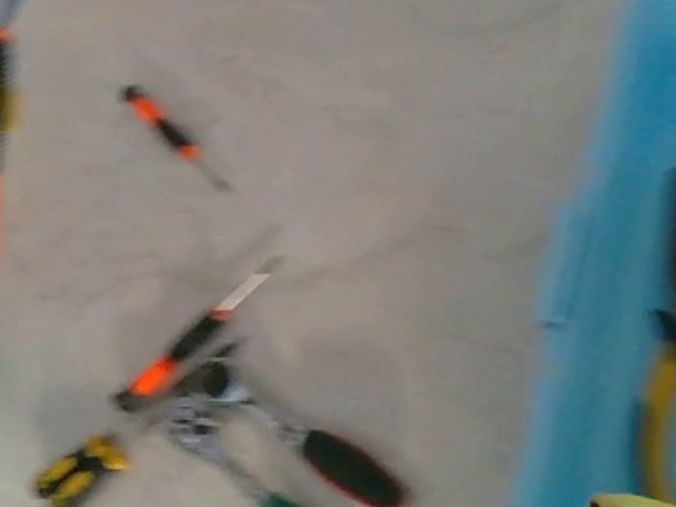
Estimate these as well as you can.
[request] Tell me the distance from the viewpoint to the red-handled wrench seen at <345, 466>.
A. 37.8 centimeters B. 5.8 centimeters C. 20.2 centimeters D. 10.8 centimeters
[reply] A
[request] By how much does the camera's distance to the surface at <106, 256> exceed its distance to the surface at <436, 205>?
A. 11.1 centimeters B. 23.6 centimeters C. 50.0 centimeters D. 105.7 centimeters
[reply] A
[request] How far is the red-handled wrench seen at <345, 466> located from the surface at <639, 163>?
A. 77.6 centimeters B. 152.4 centimeters C. 39.5 centimeters D. 20.1 centimeters
[reply] D
